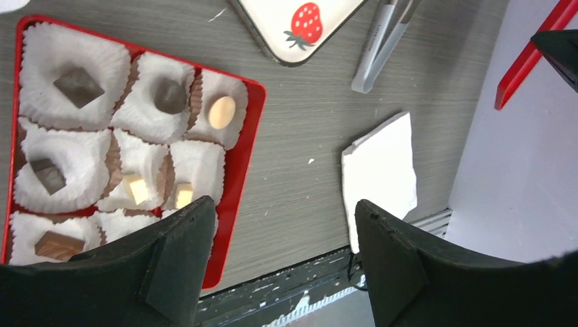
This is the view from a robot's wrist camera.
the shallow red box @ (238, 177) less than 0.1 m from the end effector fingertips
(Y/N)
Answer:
N.
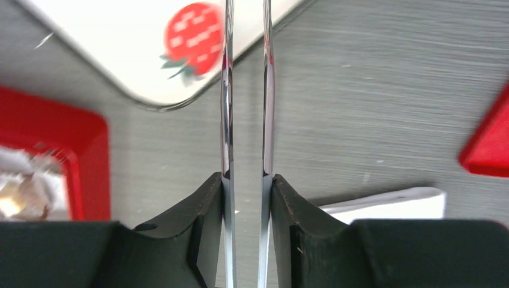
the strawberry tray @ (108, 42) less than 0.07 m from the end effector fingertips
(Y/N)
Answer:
N.
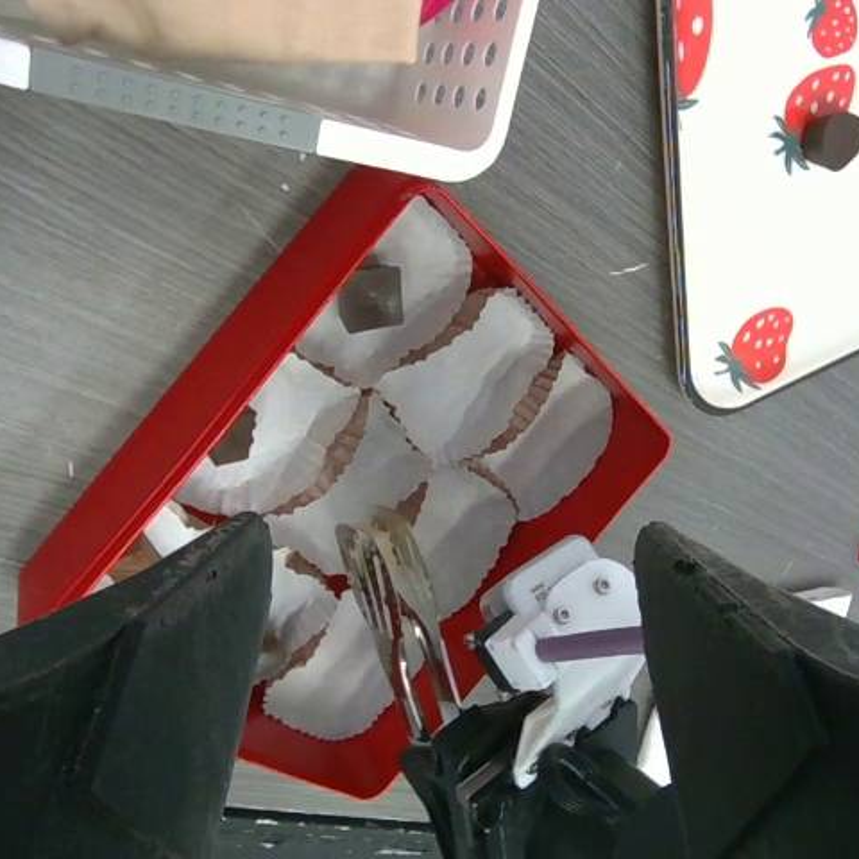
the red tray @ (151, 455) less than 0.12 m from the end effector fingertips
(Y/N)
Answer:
N.
